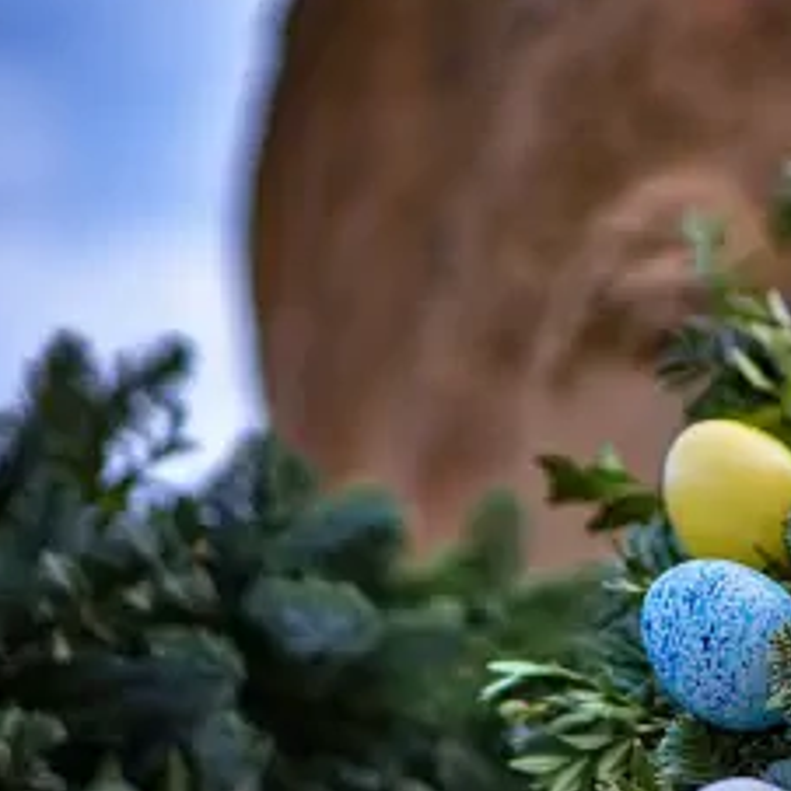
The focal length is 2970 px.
<question>The pale blue egg at 715,642 — depth?</question>
<answer>0.902 m</answer>
